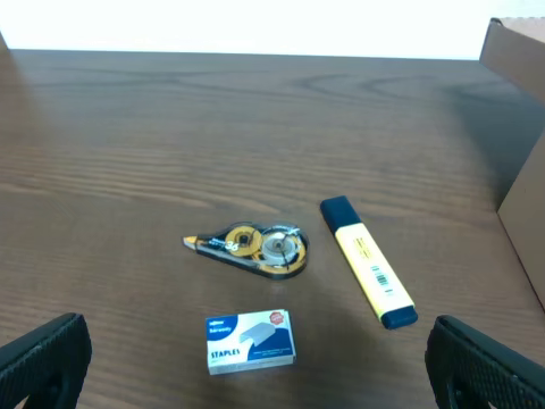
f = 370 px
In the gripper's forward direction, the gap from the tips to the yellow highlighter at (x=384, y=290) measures 12.5 cm.
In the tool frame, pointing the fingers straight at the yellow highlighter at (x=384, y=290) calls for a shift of 8.7 cm right and 8.7 cm down.
